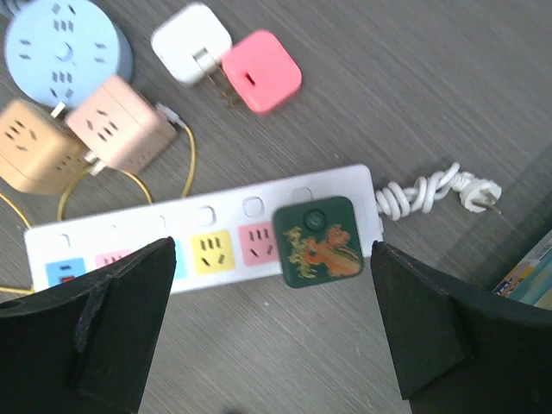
Suppose the white power strip slid a tiny bit right within the picture. Would its on-screen distance from the pink adapter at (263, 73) grow?
no

If this photo were mirrored left-to-right, would the dark green cube plug appear on the right or left of the white power strip?
left

